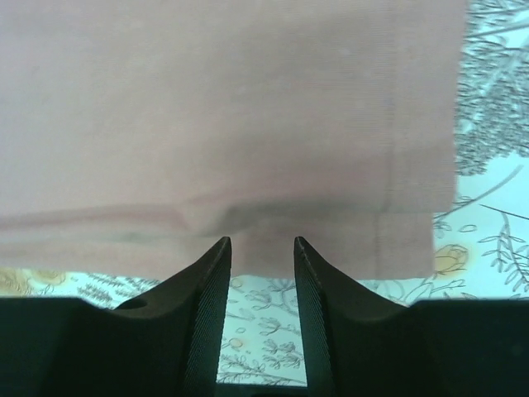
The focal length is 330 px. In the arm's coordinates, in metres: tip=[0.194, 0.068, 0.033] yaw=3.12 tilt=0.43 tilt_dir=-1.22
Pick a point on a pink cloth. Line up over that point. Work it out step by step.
Pink cloth: pixel (168, 127)
Spot straight below the gripper: (269, 218)
Gap right in the picture ~ -0.050 m
Gap up in the picture ~ 0.047 m
Picture right, in the arm's axes = (cos(yaw), sin(yaw)) = (cos(3.12), sin(3.12)) = (-1.000, 0.022)
Picture up, in the arm's axes = (-sin(yaw), cos(yaw)) = (-0.022, -1.000)
Move = gap right * picture right + gap up * picture up = -0.050 * (-1.000, 0.022) + 0.047 * (-0.022, -1.000) = (0.049, -0.048) m
Goal = tip + move = (0.194, 0.068) + (0.049, -0.048) = (0.243, 0.020) m
Distance to move = sqrt(0.049**2 + (-0.048)**2) = 0.069 m
Lined up already (within 0.02 m)? 0.069 >= 0.02, so no
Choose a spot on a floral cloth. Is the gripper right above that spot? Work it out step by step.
Floral cloth: pixel (482, 237)
Spot straight below the gripper: (269, 218)
Gap right in the picture ~ 0.104 m
Gap up in the picture ~ -0.002 m
Picture right, in the arm's axes = (cos(yaw), sin(yaw)) = (cos(3.12), sin(3.12)) = (-1.000, 0.022)
Picture up, in the arm's axes = (-sin(yaw), cos(yaw)) = (-0.022, -1.000)
Move = gap right * picture right + gap up * picture up = 0.104 * (-1.000, 0.022) + (-0.002) * (-0.022, -1.000) = (-0.104, 0.004) m
Goal = tip + move = (0.194, 0.068) + (-0.104, 0.004) = (0.090, 0.072) m
Distance to move = sqrt((-0.104)**2 + 0.004**2) = 0.104 m
Lined up (within 0.02 m)? 0.104 >= 0.02, so no
